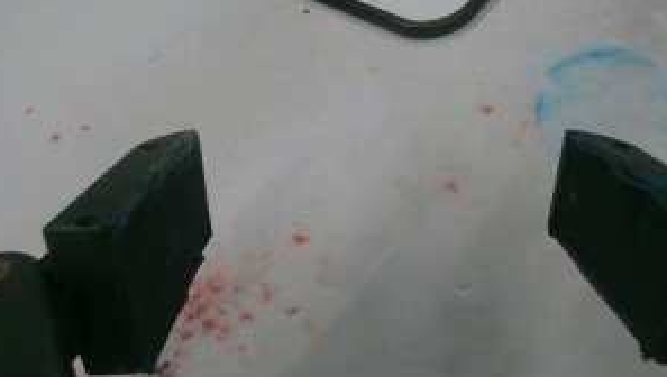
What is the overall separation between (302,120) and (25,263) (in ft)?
0.334

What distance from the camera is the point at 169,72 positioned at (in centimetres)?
18.9

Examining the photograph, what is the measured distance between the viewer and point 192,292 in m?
0.139

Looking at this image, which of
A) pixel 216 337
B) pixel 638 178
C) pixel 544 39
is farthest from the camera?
pixel 544 39

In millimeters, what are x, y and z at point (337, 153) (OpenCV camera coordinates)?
(2, -11, 152)

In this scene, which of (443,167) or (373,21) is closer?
(443,167)

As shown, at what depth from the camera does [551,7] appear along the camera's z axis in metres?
0.162

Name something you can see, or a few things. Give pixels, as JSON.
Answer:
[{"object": "faint blue ring", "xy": [625, 102]}]

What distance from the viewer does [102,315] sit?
75mm

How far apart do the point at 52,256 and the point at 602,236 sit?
92 millimetres

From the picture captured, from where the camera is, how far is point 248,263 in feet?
0.457

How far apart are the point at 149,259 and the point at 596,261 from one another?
8.0cm

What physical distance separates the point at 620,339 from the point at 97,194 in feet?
0.369

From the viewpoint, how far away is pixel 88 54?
0.679 feet

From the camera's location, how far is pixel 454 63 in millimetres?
159

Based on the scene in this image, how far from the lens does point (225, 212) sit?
0.493ft

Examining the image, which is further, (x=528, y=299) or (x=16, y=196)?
(x=16, y=196)

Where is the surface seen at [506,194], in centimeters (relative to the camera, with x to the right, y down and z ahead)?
(4.8, 0.2, 13.2)
